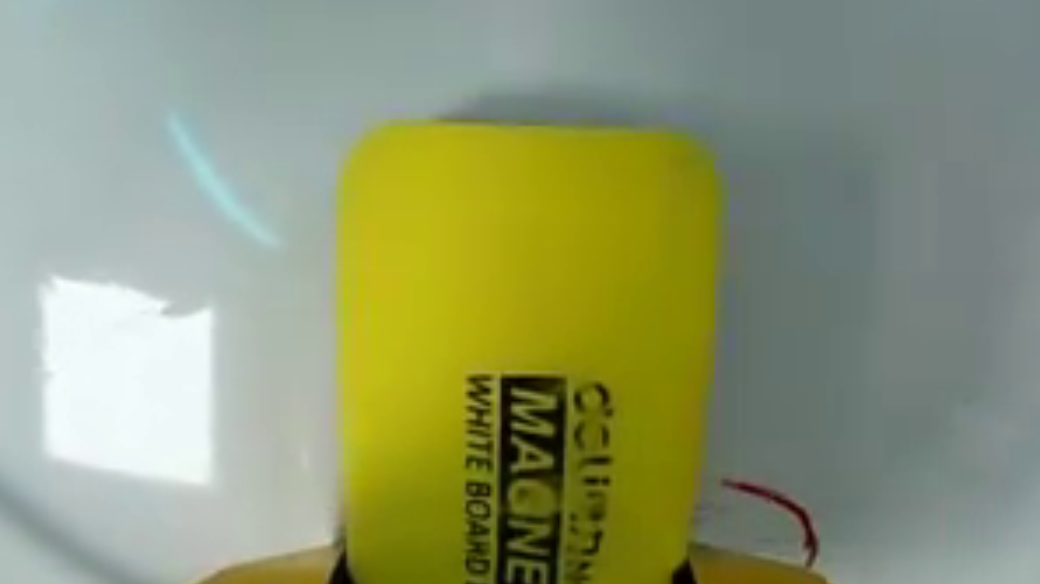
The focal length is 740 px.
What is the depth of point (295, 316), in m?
0.12
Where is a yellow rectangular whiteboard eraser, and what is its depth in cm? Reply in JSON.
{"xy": [527, 271], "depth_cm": 8.8}
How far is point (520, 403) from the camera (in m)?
0.09
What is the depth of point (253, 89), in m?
0.12
